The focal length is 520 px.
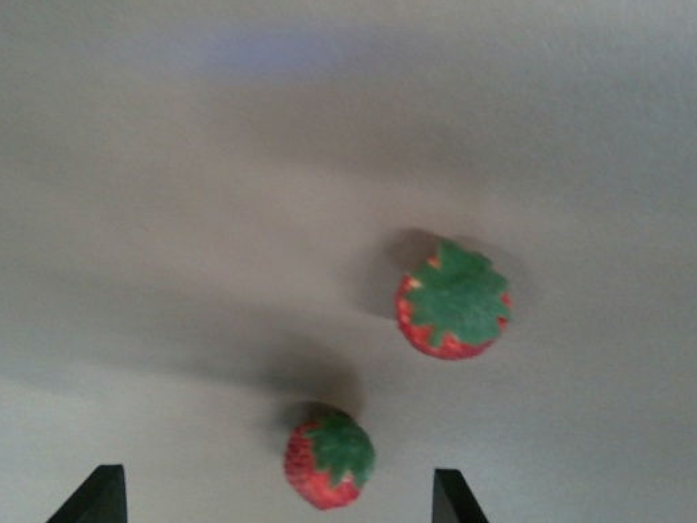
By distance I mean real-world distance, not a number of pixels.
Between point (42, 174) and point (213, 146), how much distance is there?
5.2cm

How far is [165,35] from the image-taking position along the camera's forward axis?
0.129 metres

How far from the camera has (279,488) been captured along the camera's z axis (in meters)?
0.217

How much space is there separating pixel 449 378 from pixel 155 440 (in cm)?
11.8

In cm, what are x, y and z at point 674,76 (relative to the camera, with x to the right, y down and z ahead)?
(8.1, -4.6, 13.6)

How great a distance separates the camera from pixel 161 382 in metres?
0.187

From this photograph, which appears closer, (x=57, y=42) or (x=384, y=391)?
(x=57, y=42)

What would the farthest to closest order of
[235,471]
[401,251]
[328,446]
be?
1. [235,471]
2. [328,446]
3. [401,251]

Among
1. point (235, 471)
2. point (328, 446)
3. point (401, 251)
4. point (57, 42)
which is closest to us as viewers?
point (57, 42)

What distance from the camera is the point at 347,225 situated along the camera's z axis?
0.155 metres

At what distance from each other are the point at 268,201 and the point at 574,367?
0.119m

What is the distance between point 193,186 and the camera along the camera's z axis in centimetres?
14.9

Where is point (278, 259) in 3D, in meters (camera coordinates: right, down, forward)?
(-0.022, 0.000, 0.161)

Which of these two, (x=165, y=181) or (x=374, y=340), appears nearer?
(x=165, y=181)

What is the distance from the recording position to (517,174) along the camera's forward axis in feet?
0.486

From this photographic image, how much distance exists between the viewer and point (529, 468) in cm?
20.9

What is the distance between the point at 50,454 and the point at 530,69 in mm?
226

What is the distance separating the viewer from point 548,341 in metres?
0.177

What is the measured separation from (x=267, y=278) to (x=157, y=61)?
0.069 metres

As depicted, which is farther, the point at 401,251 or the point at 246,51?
the point at 401,251

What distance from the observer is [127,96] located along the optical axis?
0.446ft

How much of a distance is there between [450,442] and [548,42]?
143 millimetres

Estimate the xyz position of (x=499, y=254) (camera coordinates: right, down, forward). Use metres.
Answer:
(0.045, -0.002, 0.161)
